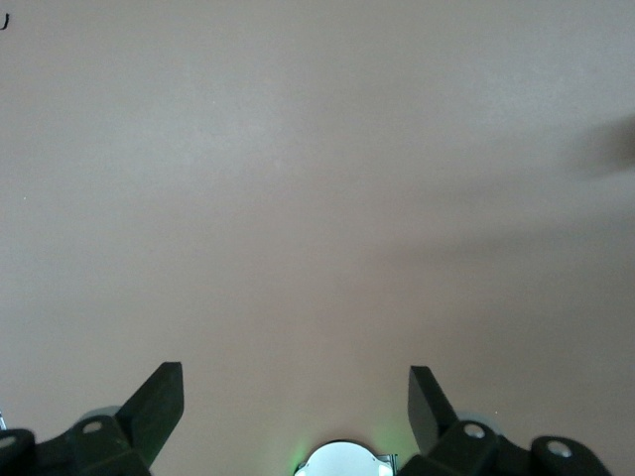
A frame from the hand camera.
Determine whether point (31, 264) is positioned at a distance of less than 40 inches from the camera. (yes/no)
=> yes
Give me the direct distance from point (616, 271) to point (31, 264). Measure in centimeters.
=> ~101.2 centimeters
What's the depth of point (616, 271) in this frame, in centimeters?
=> 63.9 centimeters or so.
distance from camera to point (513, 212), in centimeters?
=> 62.6 centimeters from the camera.
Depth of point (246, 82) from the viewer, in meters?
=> Maybe 0.598 meters.
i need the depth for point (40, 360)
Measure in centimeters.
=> 71.8 centimeters.
